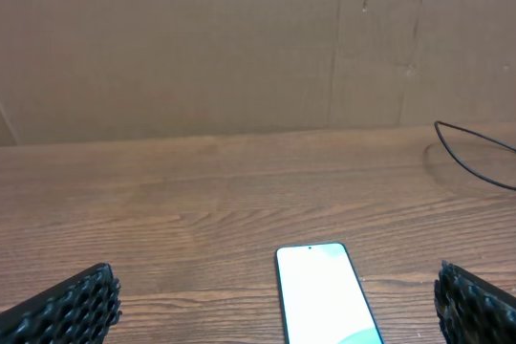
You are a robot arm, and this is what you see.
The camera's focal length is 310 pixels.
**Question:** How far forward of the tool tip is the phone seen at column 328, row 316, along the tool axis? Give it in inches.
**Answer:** 4.4 inches

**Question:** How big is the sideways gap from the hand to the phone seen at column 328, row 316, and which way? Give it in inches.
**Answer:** right: 1.9 inches

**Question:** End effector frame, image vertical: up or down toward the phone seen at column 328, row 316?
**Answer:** down

